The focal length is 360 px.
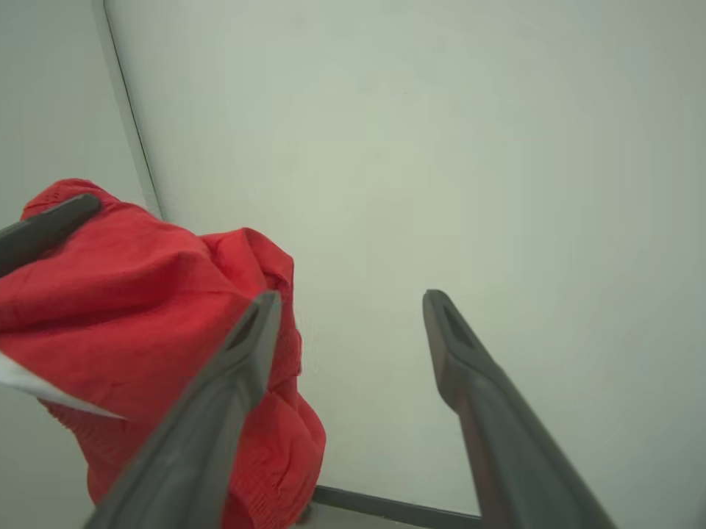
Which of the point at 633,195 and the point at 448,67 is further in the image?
the point at 448,67

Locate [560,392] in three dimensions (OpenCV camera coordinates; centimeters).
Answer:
(31.1, 19.1, 50.9)

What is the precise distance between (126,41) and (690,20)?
87.4 cm

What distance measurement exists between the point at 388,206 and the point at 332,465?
0.58 meters

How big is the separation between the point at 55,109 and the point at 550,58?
737mm

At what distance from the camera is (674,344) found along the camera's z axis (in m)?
0.43

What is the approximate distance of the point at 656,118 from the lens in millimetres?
392

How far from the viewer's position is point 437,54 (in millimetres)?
481

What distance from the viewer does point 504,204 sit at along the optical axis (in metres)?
0.49

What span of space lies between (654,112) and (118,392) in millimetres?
547

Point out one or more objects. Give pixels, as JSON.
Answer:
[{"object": "plain red garment", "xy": [139, 294]}]

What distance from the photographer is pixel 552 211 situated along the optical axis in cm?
46.6

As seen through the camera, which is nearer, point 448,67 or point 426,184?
point 448,67

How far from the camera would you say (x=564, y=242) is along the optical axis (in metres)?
0.47

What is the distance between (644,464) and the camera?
0.47 meters

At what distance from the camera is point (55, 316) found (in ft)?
0.48

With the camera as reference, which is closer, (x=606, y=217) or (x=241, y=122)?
(x=606, y=217)

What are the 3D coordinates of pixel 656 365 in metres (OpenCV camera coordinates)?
(0.403, 0.133, 0.442)
